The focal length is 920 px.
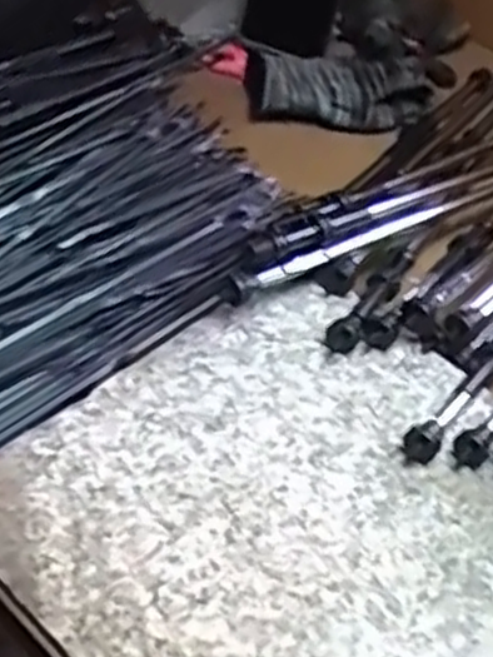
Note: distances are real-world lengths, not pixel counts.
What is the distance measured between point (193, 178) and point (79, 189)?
6.7cm

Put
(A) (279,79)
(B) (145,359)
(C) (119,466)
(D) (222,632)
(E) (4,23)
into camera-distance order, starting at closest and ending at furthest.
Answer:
(D) (222,632)
(C) (119,466)
(B) (145,359)
(E) (4,23)
(A) (279,79)

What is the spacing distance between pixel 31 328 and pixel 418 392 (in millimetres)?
210

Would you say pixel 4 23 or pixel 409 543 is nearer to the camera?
pixel 409 543

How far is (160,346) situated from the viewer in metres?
0.512

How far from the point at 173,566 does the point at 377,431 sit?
0.131 metres

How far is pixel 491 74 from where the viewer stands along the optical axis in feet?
2.451

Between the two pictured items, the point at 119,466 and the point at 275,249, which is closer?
the point at 119,466

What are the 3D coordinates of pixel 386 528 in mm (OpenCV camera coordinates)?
(68, 97, 440)

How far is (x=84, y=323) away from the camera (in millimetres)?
502

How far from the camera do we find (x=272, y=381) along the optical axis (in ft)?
1.642

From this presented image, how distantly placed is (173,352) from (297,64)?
0.301 m

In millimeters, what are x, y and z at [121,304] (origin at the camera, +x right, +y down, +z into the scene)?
(-68, -13, 514)

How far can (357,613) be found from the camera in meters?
0.409

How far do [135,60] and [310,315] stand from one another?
0.710 feet

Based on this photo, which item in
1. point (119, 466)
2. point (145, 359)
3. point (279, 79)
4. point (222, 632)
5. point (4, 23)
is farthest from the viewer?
point (279, 79)

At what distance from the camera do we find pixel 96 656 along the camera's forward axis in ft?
1.285

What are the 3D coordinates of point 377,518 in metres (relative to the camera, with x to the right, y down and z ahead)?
(0.064, 0.093, 0.443)

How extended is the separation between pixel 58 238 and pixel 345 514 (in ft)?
0.732

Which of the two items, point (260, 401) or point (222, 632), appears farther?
point (260, 401)

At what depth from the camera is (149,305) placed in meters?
0.519

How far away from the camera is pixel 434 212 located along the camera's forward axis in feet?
1.913

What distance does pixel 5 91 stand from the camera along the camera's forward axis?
1.874 feet
